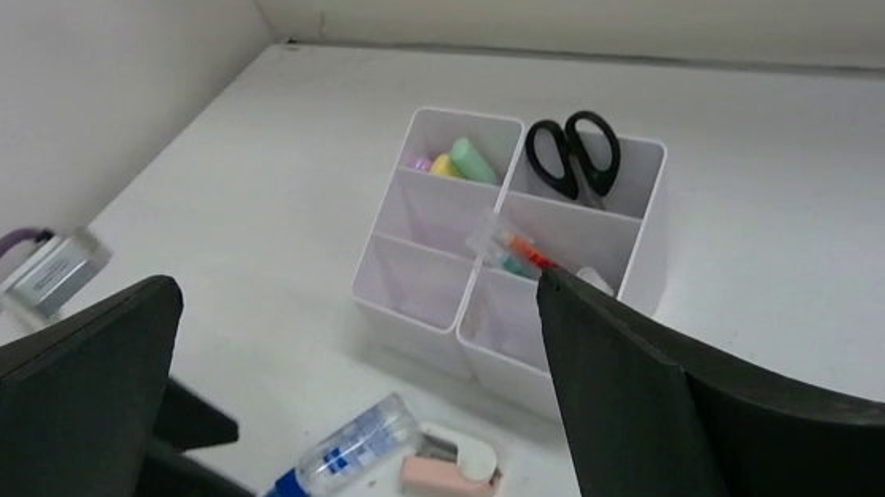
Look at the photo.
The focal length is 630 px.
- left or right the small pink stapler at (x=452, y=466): Right
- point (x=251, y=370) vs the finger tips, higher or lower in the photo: Lower
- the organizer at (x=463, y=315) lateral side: Right
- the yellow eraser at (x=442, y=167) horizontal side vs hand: Right
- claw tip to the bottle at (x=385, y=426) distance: 12.4 inches
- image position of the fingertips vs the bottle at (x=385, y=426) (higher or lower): Higher
